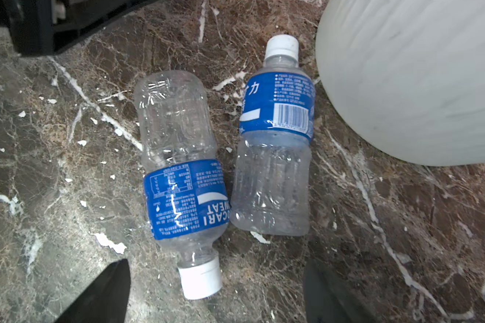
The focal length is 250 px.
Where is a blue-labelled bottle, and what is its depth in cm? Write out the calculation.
Location: (184, 184)
Opposite edges: (145, 193), (222, 176)
Apparent size = √((222 - 145)² + (193 - 176)²) = 79 px
True size ≈ 5.8 cm
Distance from the camera = focal length × true size / apparent size = 250 × 5.8 / 79 = 18.4 cm
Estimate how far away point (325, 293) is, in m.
0.07
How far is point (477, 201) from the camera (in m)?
0.24
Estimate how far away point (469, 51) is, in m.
0.12
